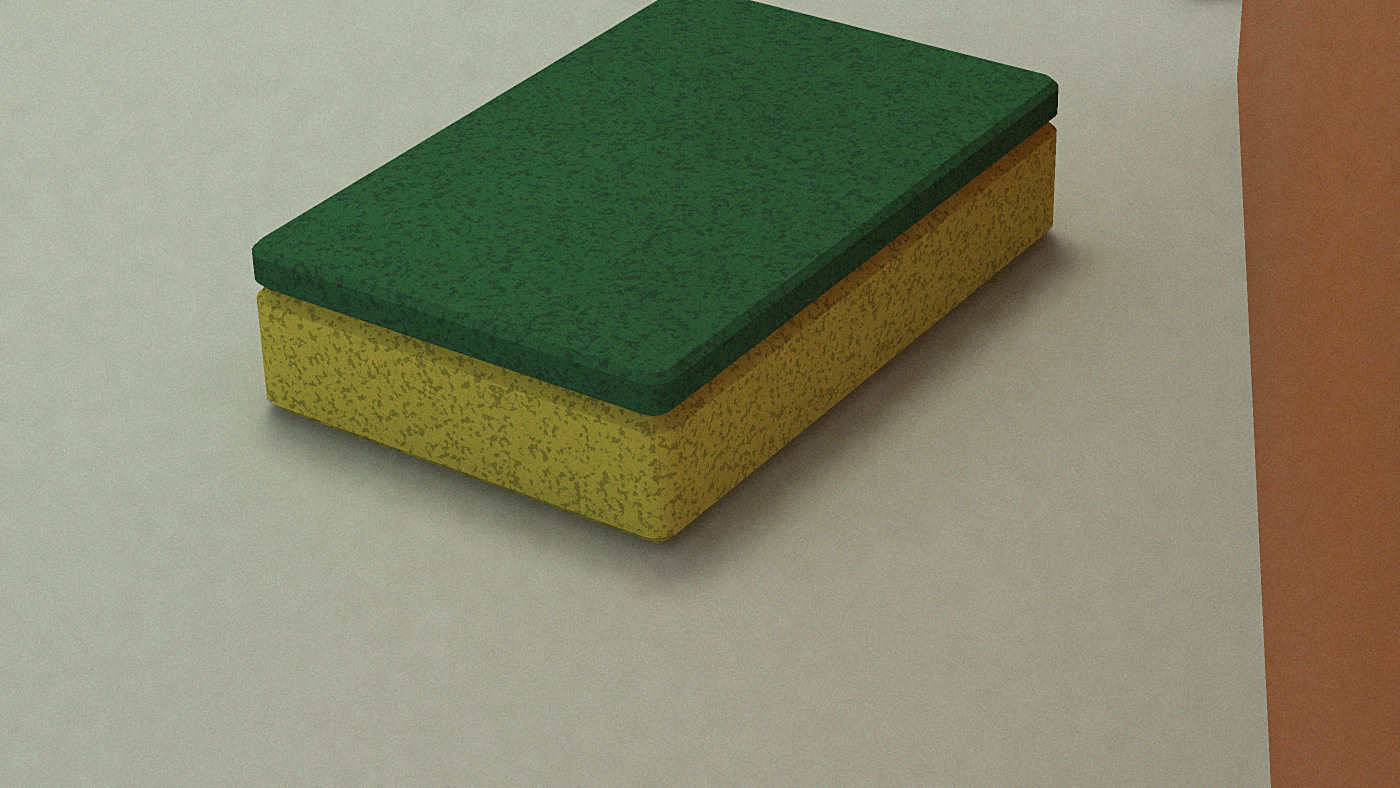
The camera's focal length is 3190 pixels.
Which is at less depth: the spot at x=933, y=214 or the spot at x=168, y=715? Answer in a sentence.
That would be the spot at x=168, y=715.

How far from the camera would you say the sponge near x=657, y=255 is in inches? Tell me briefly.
Maybe 16.2 in.

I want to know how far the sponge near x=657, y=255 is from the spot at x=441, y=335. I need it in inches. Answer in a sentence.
It comes to 1.2 in.

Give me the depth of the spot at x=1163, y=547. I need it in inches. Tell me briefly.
Looks like 15.6 in.

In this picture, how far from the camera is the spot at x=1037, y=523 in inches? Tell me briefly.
Somewhere near 15.8 in.

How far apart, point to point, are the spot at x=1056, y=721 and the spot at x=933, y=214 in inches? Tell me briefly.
Close to 3.7 in.

